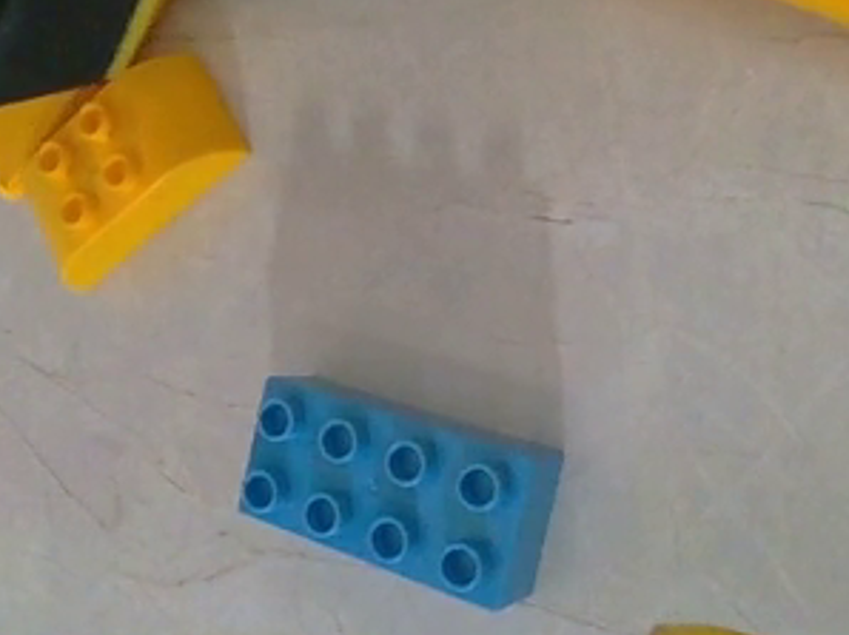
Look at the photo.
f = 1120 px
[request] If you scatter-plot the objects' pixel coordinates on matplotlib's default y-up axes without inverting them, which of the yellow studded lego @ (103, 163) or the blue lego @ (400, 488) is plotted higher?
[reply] The blue lego
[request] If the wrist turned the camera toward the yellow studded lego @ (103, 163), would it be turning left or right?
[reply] Left
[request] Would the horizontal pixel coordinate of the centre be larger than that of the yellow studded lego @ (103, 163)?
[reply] Yes
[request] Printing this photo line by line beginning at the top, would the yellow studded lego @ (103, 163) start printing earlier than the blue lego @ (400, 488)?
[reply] Yes
